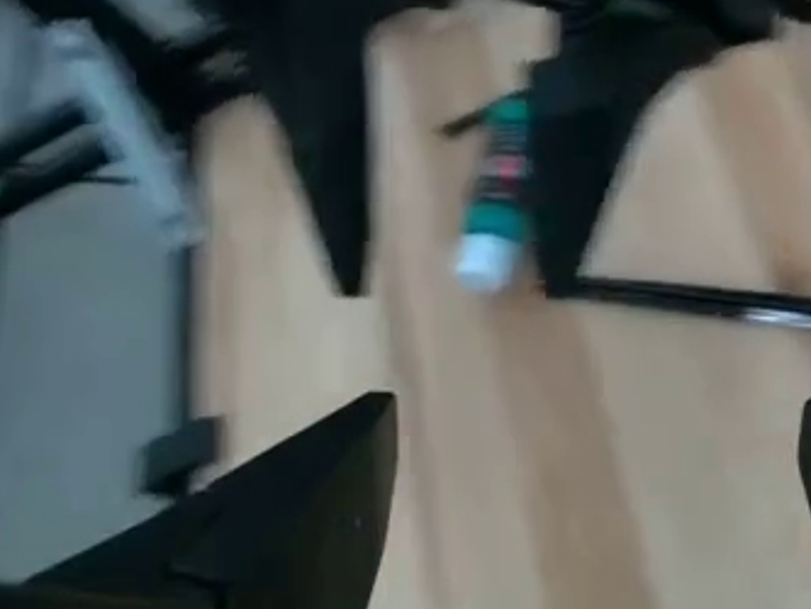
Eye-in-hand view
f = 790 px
The lateral correction needed for the white cap at pixel (485, 252) is to the left.
